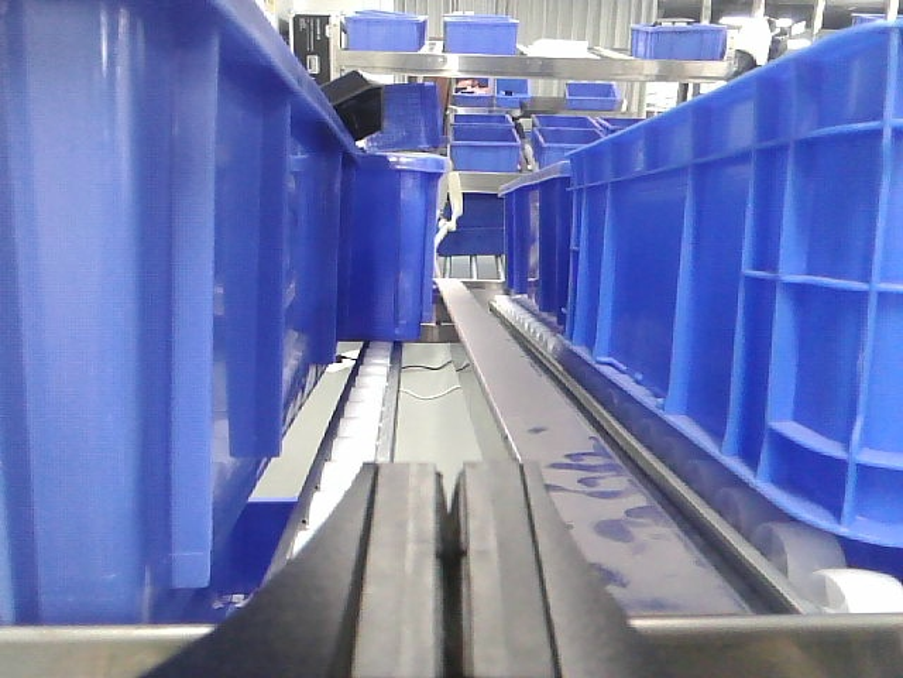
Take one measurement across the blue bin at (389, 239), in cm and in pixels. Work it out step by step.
Real size ≈ 18.1 cm
Edge pixels: (379, 339), (399, 154)
Apparent size = √((399 - 379)² + (339 - 154)²) = 186 px
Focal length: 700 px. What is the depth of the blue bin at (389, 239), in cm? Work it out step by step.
Depth = focal length × real size / apparent size = 700 × 18.1 / 186 = 68.1 cm
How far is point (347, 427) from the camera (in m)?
0.445
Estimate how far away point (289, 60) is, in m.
0.275
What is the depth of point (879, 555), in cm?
23.5
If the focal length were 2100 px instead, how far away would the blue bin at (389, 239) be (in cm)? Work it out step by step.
Depth = focal length × real size / apparent size = 2100 × 18.1 / 186 = 204.4 cm
